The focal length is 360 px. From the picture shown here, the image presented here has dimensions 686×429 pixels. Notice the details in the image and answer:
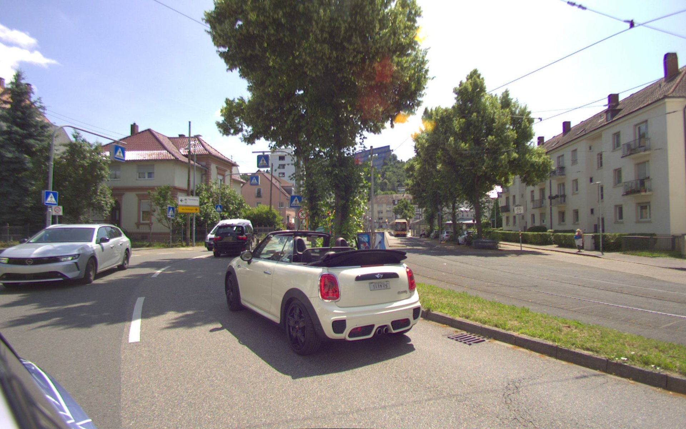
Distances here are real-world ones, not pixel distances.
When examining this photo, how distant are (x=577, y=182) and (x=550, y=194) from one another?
3305 millimetres

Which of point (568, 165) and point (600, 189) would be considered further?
point (568, 165)

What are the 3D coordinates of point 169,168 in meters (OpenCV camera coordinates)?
(-14.93, -3.88, 31.60)

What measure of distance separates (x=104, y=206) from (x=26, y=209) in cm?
813

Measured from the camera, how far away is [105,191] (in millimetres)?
27666

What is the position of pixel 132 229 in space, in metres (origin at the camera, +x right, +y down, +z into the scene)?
(-18.30, 1.39, 31.84)

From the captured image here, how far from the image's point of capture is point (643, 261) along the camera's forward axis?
18043 mm

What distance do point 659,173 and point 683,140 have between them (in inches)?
92.6

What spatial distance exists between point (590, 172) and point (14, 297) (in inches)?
1581

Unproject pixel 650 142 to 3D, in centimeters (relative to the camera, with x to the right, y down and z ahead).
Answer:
(2220, -489, 2528)

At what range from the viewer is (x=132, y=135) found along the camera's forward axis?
36.3m

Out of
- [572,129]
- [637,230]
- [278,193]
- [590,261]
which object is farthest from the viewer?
[278,193]

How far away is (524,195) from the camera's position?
49479 mm

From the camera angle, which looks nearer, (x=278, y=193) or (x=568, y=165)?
(x=568, y=165)

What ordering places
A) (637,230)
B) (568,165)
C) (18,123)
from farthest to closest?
1. (568,165)
2. (18,123)
3. (637,230)

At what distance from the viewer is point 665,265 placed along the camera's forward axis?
16.1 meters

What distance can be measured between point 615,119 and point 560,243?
10.6 metres

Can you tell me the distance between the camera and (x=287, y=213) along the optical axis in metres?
70.1

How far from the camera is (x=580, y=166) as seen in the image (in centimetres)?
3431

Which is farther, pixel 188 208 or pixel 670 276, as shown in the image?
pixel 188 208

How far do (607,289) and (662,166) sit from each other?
21934mm

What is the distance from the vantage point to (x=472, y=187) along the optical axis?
28802 millimetres

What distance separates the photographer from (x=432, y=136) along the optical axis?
28.1 m
